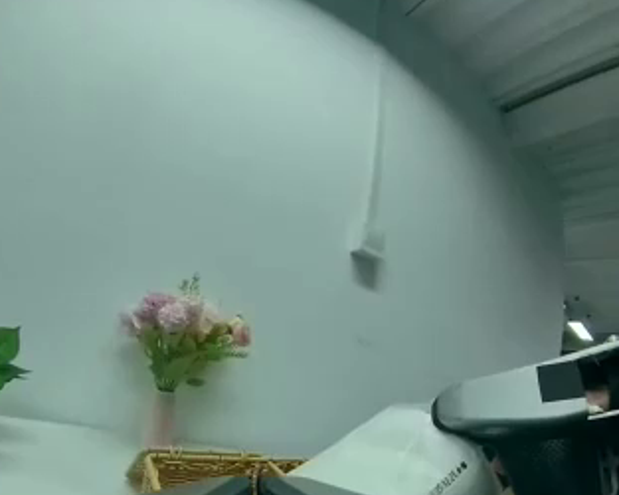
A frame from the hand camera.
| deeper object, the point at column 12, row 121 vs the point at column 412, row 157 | the point at column 412, row 157 |
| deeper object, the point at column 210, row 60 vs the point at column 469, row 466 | the point at column 210, row 60 |
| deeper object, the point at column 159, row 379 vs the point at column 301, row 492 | the point at column 159, row 379 |
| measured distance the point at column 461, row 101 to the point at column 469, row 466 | 184.8 cm |
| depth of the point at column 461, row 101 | 156.5 cm |
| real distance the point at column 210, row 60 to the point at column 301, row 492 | 97.3 cm |
